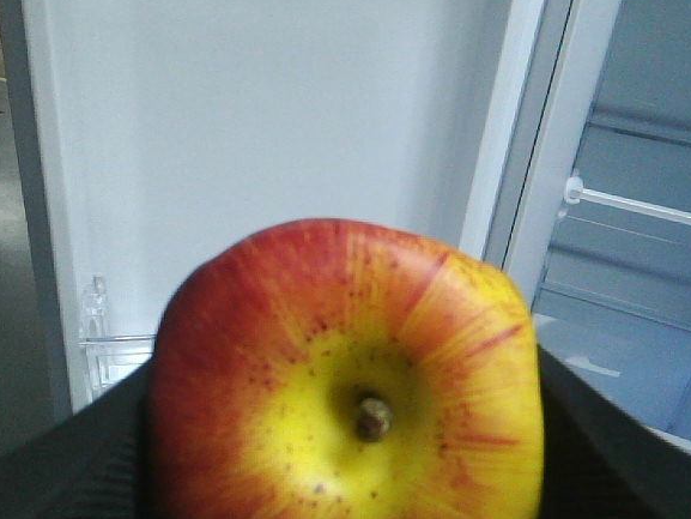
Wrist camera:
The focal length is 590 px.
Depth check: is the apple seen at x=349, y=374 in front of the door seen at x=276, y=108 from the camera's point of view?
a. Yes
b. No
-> a.
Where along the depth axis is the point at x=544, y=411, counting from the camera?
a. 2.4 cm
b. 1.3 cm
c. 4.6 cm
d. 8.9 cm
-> d.
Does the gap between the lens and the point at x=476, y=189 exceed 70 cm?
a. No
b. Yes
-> a.
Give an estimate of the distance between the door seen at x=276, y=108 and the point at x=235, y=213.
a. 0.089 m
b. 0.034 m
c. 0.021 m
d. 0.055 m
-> a.
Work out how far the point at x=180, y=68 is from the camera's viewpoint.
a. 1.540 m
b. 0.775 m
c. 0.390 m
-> c.
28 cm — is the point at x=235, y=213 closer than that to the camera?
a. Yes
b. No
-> b.
